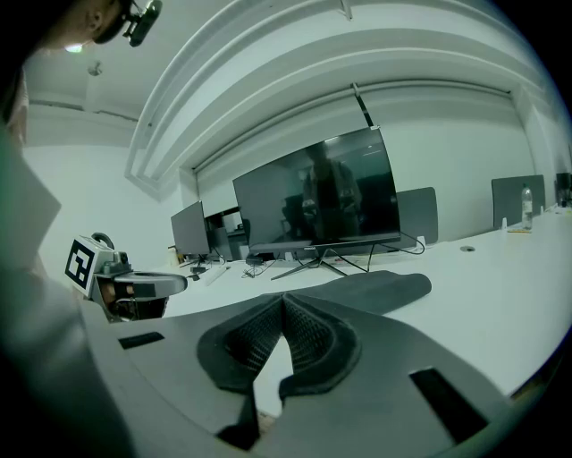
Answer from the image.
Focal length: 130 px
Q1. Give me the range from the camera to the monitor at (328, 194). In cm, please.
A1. 42.7

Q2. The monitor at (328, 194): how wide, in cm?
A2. 35.8

